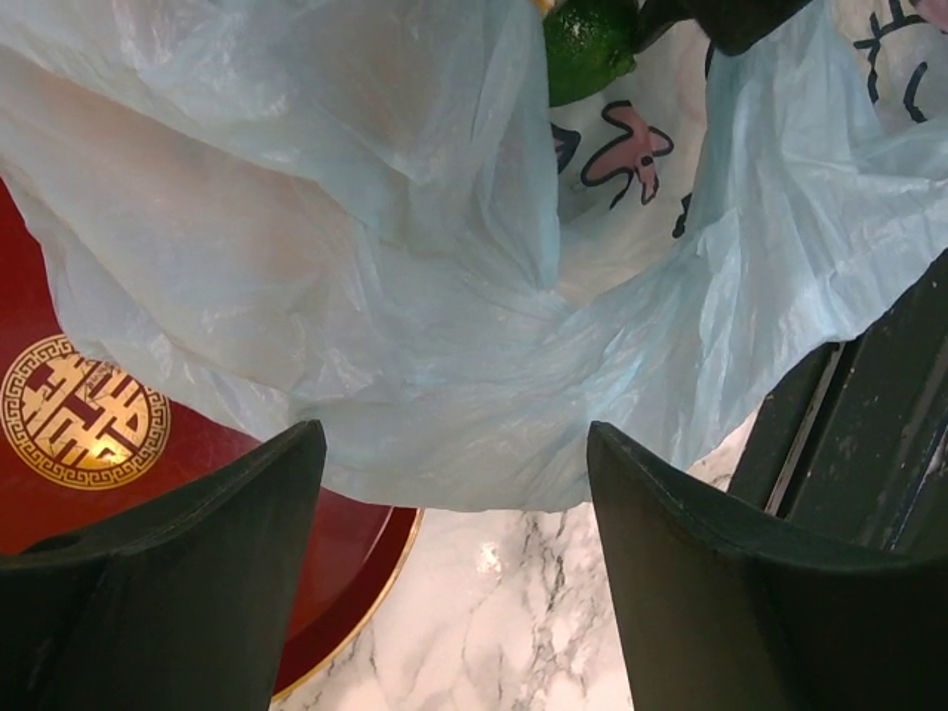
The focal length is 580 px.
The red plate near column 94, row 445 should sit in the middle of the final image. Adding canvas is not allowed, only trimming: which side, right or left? right
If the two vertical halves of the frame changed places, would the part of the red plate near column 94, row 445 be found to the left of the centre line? no
